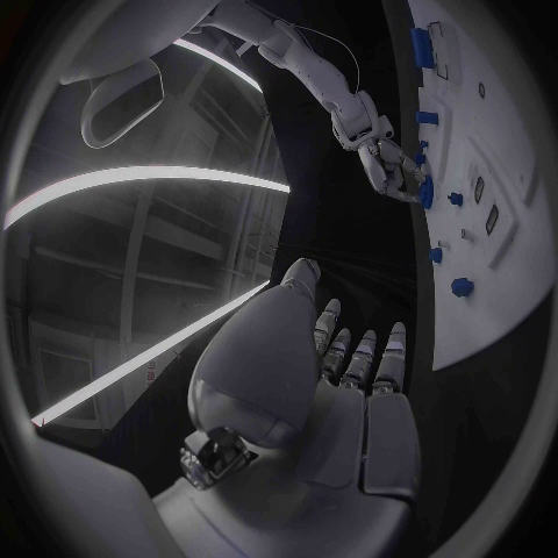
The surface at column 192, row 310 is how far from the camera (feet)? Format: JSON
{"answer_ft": 7.4}
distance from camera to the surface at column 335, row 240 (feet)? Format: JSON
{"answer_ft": 3.9}
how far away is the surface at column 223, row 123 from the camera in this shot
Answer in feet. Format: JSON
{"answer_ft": 7.0}
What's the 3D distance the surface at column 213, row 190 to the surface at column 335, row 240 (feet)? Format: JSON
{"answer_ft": 6.5}
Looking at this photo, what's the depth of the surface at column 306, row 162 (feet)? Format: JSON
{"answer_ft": 4.6}
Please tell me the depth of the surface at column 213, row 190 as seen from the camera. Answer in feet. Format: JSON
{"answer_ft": 7.2}
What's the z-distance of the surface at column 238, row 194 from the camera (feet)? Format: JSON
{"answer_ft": 8.3}
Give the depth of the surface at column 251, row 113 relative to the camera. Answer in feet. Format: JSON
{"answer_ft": 8.1}
